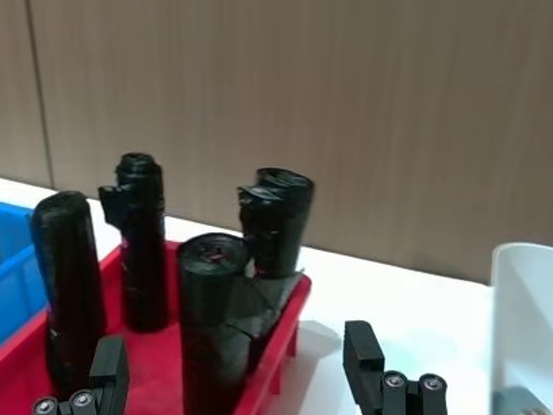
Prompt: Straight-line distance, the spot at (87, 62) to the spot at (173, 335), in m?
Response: 0.351

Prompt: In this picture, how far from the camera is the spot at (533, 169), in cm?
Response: 51.4

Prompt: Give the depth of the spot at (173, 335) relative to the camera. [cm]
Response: 47.1

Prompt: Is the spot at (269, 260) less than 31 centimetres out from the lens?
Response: No.

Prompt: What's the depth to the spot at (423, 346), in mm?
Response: 491

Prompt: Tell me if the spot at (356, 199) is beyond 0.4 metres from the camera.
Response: Yes.

